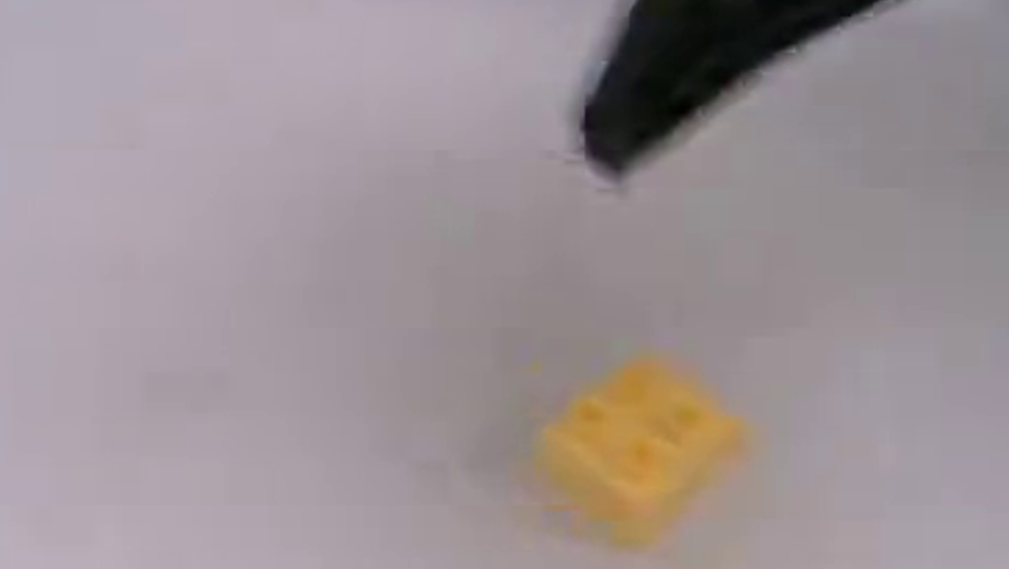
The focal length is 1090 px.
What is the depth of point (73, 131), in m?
0.349
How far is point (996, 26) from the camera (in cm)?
43.7
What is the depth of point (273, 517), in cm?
25.9
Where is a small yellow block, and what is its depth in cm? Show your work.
Position in the image: (638, 451)
Endpoints: (571, 513), (700, 383)
Size in pixels = √((700 − 571)² + (513 − 383)²) = 183 px
True size ≈ 4.7 cm
Depth = focal length × true size / size in pixels = 1090 × 4.7 / 183 = 28.0 cm
